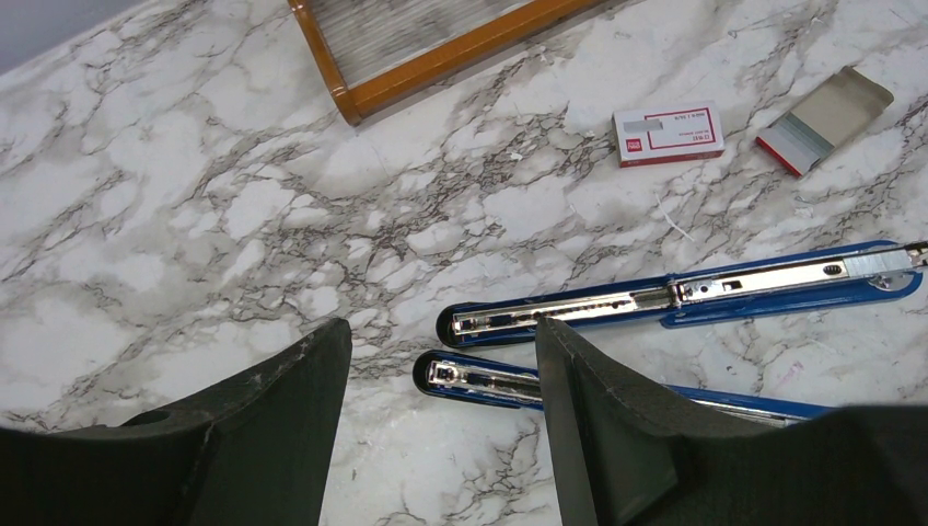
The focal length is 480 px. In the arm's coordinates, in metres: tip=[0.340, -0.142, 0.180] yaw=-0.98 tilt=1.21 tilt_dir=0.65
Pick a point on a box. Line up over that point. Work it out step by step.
Box: at (668, 134)
Spot straight below the gripper: (488, 376)
Gap right in the picture: about 0.126 m
Gap up in the picture: about 0.159 m
Picture right, in the arm's axes = (cos(yaw), sin(yaw)) = (cos(-0.98), sin(-0.98)) = (0.557, -0.830)
Picture up, in the arm's axes = (-sin(yaw), cos(yaw)) = (0.830, 0.557)
Move = gap right * picture right + gap up * picture up = 0.126 * (0.557, -0.830) + 0.159 * (0.830, 0.557) = (0.202, -0.016) m
Goal = tip + move = (0.340, -0.142) + (0.202, -0.016) = (0.542, -0.158) m
Distance to move = sqrt(0.202^2 + (-0.016)^2) = 0.203 m
Already lined up (within 0.02 m)? 0.203 >= 0.02, so no
